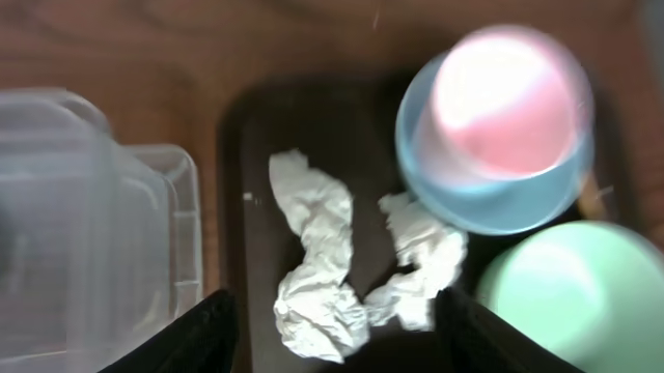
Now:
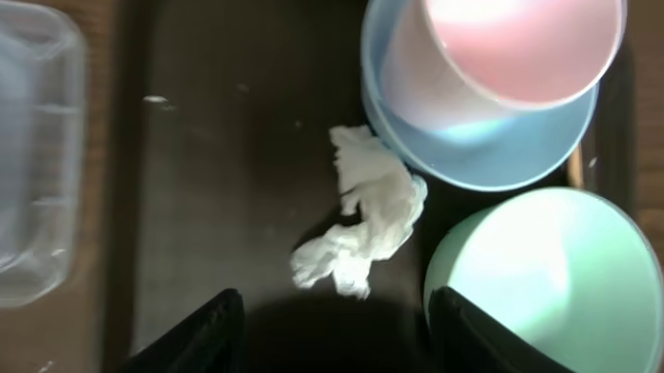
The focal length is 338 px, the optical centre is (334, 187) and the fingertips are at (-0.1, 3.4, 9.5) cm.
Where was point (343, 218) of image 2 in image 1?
[400, 269]
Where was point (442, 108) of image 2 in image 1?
[461, 177]
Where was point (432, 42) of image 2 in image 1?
[441, 141]
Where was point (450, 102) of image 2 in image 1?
[465, 174]
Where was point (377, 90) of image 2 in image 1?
[411, 165]
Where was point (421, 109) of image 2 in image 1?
[446, 178]
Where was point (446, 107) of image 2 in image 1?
[463, 177]
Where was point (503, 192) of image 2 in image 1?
[520, 233]
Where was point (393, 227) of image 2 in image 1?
[441, 270]
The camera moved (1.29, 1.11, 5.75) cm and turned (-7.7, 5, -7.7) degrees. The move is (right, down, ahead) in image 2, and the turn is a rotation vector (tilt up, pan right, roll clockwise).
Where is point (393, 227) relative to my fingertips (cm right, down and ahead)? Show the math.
Same point in image 1: (441, 270)
Lens distortion: small
Without the rotation = (441, 270) rotated by (7.7, -5, 7.7) degrees = (399, 233)
Parallax in x = 399 - 393 = 6 px, too small to triangulate
Depth ≈ 15.3 cm
Right of the camera = (x - centre x) * depth / focal length = (393 - 334) * 15.3 / 338 = 2.7 cm
Down from the camera = (y - centre y) * depth / focal length = (227 - 187) * 15.3 / 338 = 1.8 cm
Offset = (right, down, depth) - fingertips = (2.7, 1.8, 15.3) - (-0.1, 3.4, 9.5) = (2.8, -1.6, 5.8) cm
Is that point where the fingertips would close? no
